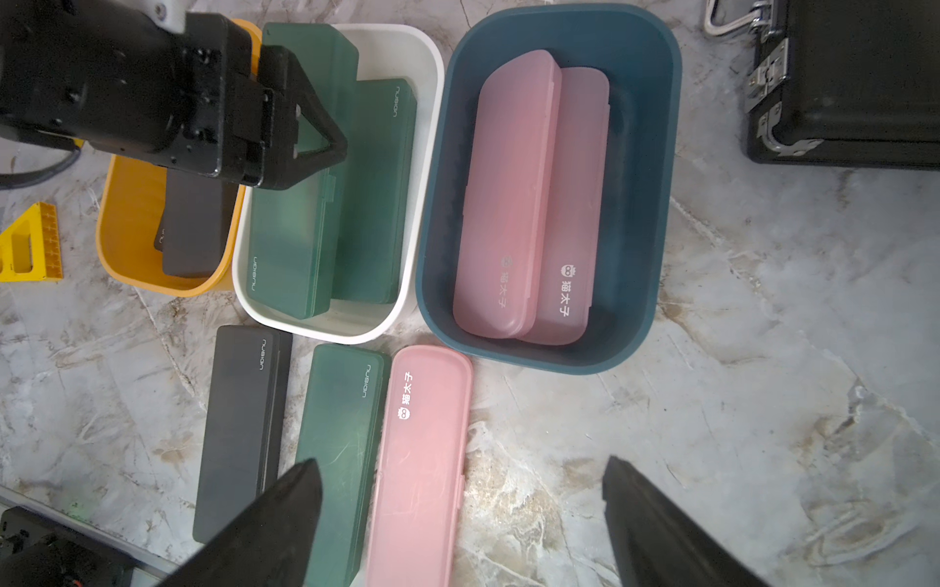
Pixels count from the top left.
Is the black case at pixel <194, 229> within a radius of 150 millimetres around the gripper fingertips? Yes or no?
no
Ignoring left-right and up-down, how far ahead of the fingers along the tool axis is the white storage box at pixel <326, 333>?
~15.7 centimetres
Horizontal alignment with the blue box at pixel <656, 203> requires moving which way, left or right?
right
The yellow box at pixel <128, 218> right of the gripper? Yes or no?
no
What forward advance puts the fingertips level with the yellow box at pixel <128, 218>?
~26.6 centimetres
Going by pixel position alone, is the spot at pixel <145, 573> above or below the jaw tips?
below
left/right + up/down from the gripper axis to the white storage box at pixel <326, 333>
11.0 centimetres left, 5.6 centimetres down
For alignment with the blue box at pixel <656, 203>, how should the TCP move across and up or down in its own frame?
12.6 centimetres right, 4.0 centimetres up
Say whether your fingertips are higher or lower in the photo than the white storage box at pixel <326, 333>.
lower
